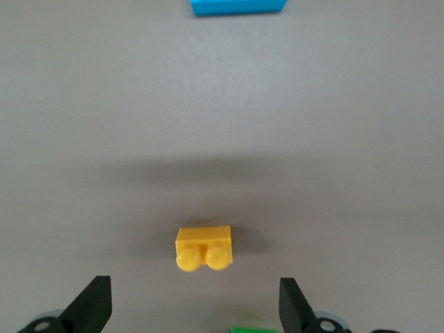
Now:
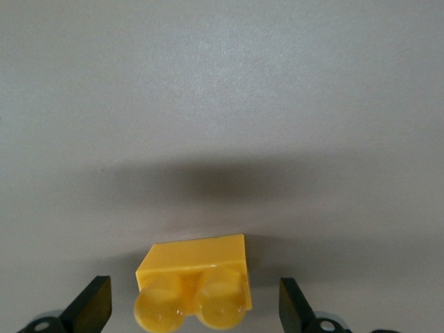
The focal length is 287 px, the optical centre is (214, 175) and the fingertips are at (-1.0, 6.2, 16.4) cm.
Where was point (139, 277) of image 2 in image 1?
[177, 244]
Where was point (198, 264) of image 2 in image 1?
[206, 239]
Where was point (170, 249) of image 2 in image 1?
[191, 231]
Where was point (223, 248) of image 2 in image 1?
[218, 232]
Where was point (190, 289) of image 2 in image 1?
[202, 251]
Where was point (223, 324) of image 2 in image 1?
[219, 267]
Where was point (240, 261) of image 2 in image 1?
[228, 238]
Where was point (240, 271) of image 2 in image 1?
[227, 243]
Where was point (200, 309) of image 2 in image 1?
[209, 260]
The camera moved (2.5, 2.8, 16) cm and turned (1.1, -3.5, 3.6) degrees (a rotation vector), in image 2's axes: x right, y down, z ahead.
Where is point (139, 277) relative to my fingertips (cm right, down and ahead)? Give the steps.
Same point in image 1: (177, 244)
Lens distortion: small
Corrected for the turn = (177, 244) rotated by (-1.1, 3.5, -3.6) degrees = (199, 251)
Disparity in x = 199 - 139 = 60 px
Pixels from centre = 199 - 214 = -15 px
Depth = (focal length * move right - pixels from centre * move ahead) / disparity = (287 * 2.5 - (-15) * 16) / 60 = (717.5 - (-240)) / 60 = 957.5 / 60 = 16.0 cm
Right of the camera = (x - centre x) * depth / focal length = (139 - 214) * 16.0 / 287 = -4.2 cm
Down from the camera = (y - centre y) * depth / focal length = (277 - 175) * 16.0 / 287 = 5.7 cm
From the fingertips = (right, down, depth) - fingertips = (-4.2, 5.7, 16.0) - (-1.0, 6.2, 16.4) = (-3.2, -0.5, -0.4) cm
Between the fingers? maybe
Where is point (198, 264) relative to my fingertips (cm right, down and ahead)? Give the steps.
Same point in image 1: (206, 239)
Lens distortion: small
Corrected for the turn = (206, 239) rotated by (-1.1, 3.5, -3.6) degrees = (228, 245)
Disparity in x = 228 - 198 = 30 px
Pixels from centre = 228 - 214 = 14 px
Depth = (focal length * move right - pixels from centre * move ahead) / disparity = (287 * 2.5 - 14 * 16) / 30 = (717.5 - 224) / 30 = 493.5 / 30 = 16.4 cm
Right of the camera = (x - centre x) * depth / focal length = (198 - 214) * 16.4 / 287 = -0.9 cm
Down from the camera = (y - centre y) * depth / focal length = (264 - 175) * 16.4 / 287 = 5.1 cm
From the fingertips = (right, down, depth) - fingertips = (-0.9, 5.1, 16.4) - (-1.0, 6.2, 16.4) = (0.1, -1.1, 0.0) cm
Between the fingers? maybe
